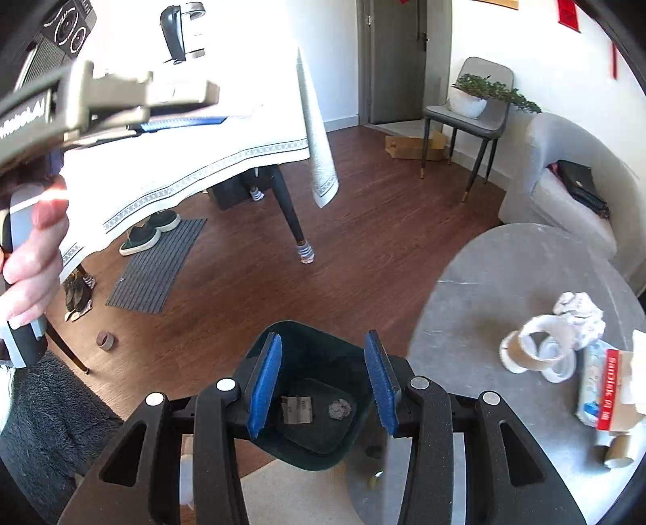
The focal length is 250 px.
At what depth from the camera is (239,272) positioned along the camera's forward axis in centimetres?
91.0

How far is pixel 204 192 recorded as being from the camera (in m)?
1.35

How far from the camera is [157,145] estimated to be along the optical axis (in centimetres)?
34.8

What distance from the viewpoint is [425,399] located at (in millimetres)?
68

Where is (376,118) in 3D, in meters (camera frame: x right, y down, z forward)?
(0.525, -1.490, 2.031)

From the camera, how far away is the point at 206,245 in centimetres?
102.4

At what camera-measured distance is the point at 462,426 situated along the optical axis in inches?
2.47

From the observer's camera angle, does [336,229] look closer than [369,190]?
Yes

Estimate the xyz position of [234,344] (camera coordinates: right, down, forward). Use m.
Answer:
(-0.272, 0.224, 0.716)

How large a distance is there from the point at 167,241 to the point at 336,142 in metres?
1.39

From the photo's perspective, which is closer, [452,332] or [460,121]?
[452,332]

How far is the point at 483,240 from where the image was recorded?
21.6 centimetres

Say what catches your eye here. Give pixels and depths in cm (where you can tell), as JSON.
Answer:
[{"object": "flat cardboard scrap", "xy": [298, 409], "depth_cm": 56.5}, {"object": "small grey wad", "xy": [339, 409], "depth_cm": 55.1}, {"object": "tape roll", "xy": [106, 340]}, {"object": "round grey table", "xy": [485, 303], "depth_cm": 17.0}]

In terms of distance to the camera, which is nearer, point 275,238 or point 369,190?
point 275,238

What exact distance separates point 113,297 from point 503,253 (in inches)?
53.02

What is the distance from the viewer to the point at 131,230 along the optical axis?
103.6 centimetres

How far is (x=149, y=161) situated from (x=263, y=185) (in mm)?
898

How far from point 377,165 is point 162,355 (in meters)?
1.51
